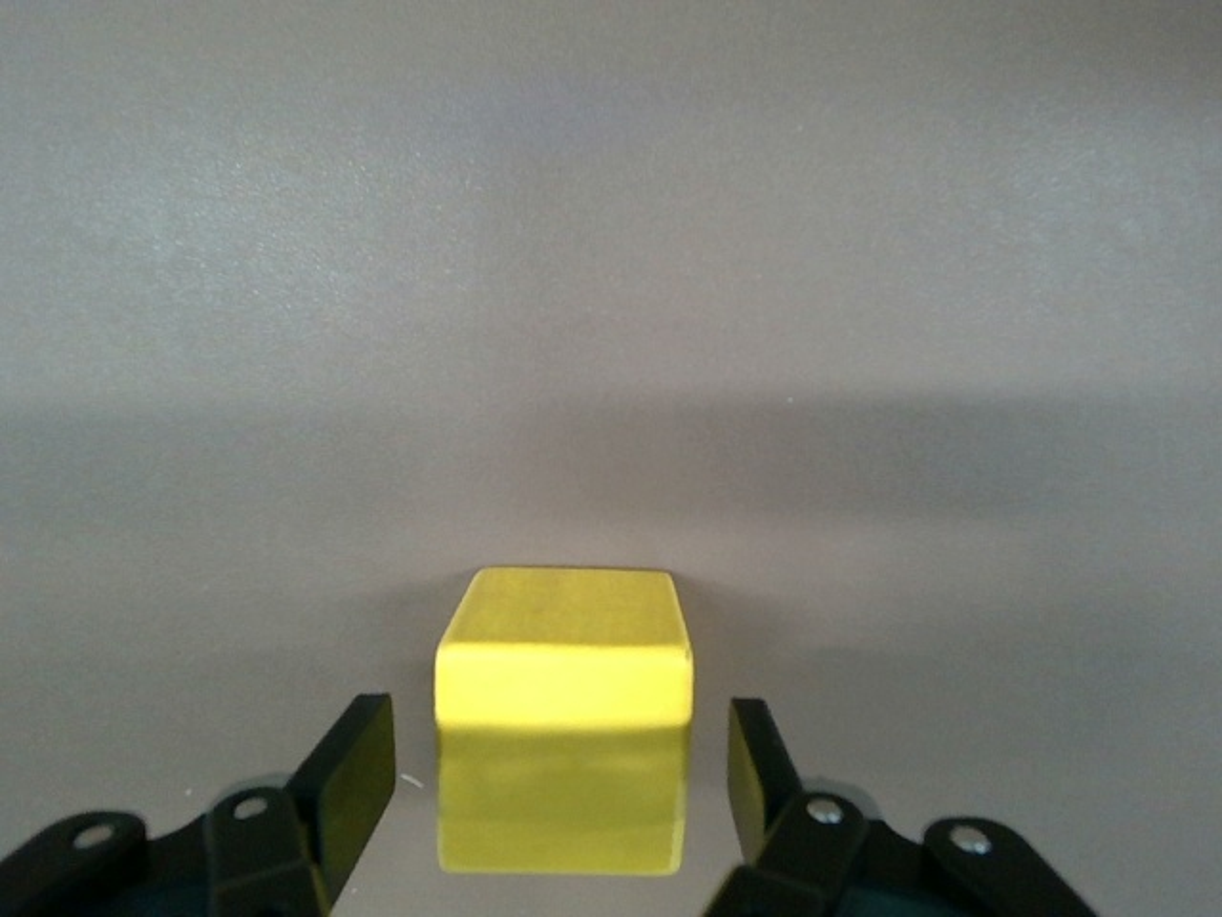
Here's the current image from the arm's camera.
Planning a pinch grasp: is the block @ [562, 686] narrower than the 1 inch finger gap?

nope

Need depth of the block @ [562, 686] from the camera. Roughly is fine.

0.14 meters

